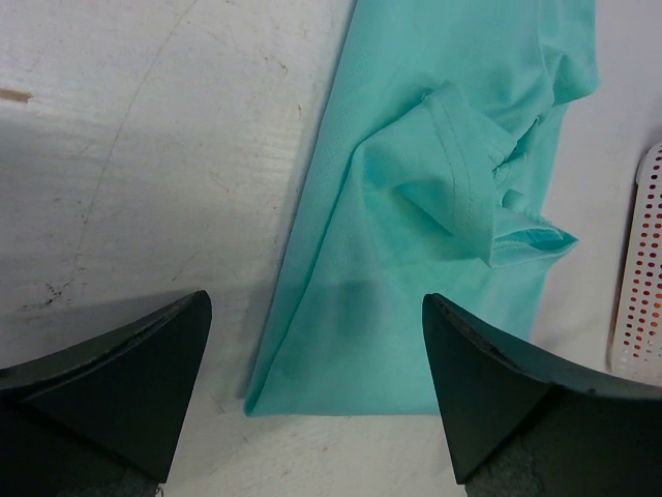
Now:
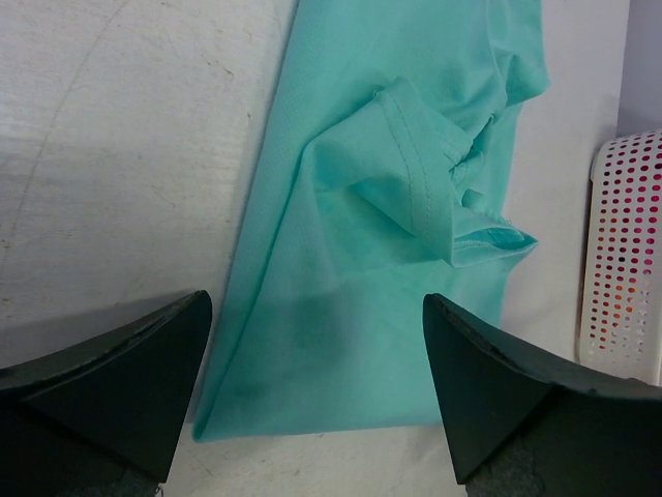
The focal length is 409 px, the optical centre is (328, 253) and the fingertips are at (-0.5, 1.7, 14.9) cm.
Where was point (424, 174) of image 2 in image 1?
[468, 178]
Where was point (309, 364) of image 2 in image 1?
[349, 351]
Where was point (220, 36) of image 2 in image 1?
[277, 33]
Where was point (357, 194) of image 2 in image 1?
[402, 194]
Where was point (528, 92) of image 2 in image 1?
[575, 93]
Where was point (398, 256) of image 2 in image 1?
[437, 253]
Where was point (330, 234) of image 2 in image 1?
[375, 231]
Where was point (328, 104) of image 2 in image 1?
[378, 107]
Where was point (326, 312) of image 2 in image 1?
[367, 303]
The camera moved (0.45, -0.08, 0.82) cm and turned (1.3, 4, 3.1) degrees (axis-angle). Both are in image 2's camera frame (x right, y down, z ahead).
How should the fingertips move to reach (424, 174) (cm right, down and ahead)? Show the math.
In image 1: (468, 178)
Lens distortion: small
Corrected for the turn = (468, 178) rotated by (-1.3, -4, -3.1) degrees = (432, 182)
Parallax in x = 432 − 424 = 8 px, too small to triangulate
Depth by eye ≈ 18.5 cm
Right of the camera = (x − centre x) × depth ÷ focal length = (424 − 328) × 18.5 ÷ 409 = 4.3 cm
Down from the camera = (y − centre y) × depth ÷ focal length = (174 − 253) × 18.5 ÷ 409 = -3.6 cm
From the fingertips = (right, down, depth) − fingertips = (4.3, -3.6, 18.5) − (-0.5, 1.7, 14.9) = (4.8, -5.3, 3.6) cm
Would closing now pinch that exact spot? no
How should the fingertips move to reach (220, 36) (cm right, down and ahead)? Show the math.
In image 1: (277, 33)
Lens distortion: small
Corrected for the turn = (277, 33) rotated by (-1.3, -4, -3.1) degrees = (237, 46)
Parallax in x = 237 − 220 = 17 px
Pixels from centre = 237 − 328 = -91 px
Depth = (focal length × move right − pixels from centre × move ahead) ÷ parallax = (409 × 0.45 − (-91) × 0.82) ÷ 17 = (184.05 − (-74.62)) ÷ 17 = 258.67 ÷ 17 = 15.2 cm
Right of the camera = (x − centre x) × depth ÷ focal length = (220 − 328) × 15.2 ÷ 409 = -4.0 cm
Down from the camera = (y − centre y) × depth ÷ focal length = (36 − 253) × 15.2 ÷ 409 = -8.1 cm
From the fingertips = (right, down, depth) − fingertips = (-4.0, -8.1, 15.2) − (-0.5, 1.7, 14.9) = (-3.5, -9.8, 0.3) cm
Would closing now pinch that exact spot? no
